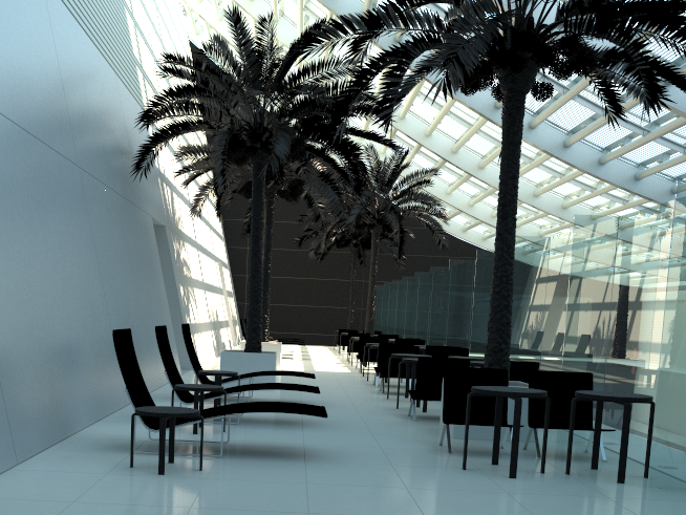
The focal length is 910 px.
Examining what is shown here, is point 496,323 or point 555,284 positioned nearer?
point 496,323

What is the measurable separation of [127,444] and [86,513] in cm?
317

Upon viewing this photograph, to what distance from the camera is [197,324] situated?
23.5 m

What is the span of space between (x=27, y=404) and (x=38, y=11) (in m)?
6.01

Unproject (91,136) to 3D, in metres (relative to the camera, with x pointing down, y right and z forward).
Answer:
(-1.77, -3.74, 13.95)

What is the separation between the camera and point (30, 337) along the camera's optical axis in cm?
859

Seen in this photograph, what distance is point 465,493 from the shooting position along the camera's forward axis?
723cm

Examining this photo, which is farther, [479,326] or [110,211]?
[479,326]

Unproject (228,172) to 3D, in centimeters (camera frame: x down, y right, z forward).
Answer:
(-187, -260, 2115)

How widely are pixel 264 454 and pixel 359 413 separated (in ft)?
14.4

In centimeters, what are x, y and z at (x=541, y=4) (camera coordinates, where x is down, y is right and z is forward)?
(-429, 343, 1730)

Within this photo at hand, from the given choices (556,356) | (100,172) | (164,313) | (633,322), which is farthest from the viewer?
(164,313)

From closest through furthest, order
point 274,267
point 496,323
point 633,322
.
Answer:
point 633,322
point 496,323
point 274,267

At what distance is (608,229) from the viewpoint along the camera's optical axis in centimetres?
1094

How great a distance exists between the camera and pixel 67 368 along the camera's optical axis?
31.8ft

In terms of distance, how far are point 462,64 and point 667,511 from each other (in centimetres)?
497

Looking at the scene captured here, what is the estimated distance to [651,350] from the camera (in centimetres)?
953

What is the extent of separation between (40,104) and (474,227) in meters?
29.8

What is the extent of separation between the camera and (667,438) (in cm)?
797

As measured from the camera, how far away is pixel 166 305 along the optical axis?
18.4 meters

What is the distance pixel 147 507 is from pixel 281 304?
3548 cm

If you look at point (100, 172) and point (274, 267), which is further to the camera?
point (274, 267)

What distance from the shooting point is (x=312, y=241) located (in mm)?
41752
